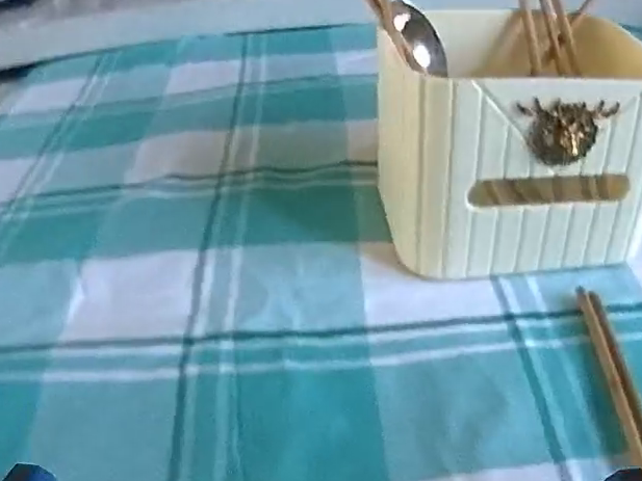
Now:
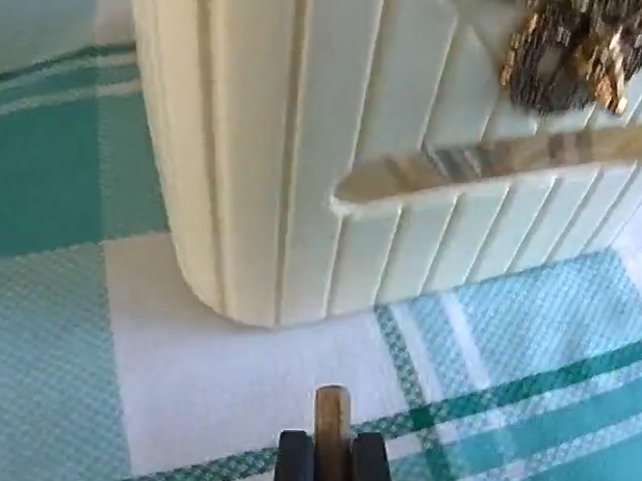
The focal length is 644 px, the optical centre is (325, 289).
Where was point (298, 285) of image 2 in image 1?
[452, 252]
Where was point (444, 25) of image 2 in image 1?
[503, 126]
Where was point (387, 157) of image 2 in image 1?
[486, 182]
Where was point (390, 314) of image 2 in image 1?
[498, 280]
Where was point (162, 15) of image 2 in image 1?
[406, 121]
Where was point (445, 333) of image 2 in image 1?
[526, 290]
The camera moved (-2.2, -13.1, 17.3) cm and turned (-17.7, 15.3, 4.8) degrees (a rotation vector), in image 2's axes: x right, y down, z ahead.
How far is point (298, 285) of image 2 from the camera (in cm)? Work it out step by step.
Same point in image 1: (452, 252)
Lens distortion: small
With the camera's turn undone = (452, 252) rotated by (17.7, -15.3, -4.8) degrees = (267, 39)
Parallax in y = 39 - 285 = -246 px
Pixels from centre = 39 - 289 = -250 px
Depth = (focal length × move down - pixels from centre × move ahead) / parallax = (644 × (-13.1) - (-250) × 17.3) / (-246) = (-8436.4 - (-4325)) / (-246) = -4111.4 / (-246) = 16.7 cm
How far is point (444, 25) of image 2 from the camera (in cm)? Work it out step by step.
Same point in image 1: (503, 126)
Lens distortion: too large to triangulate
Estimated depth ≈ 10.3 cm
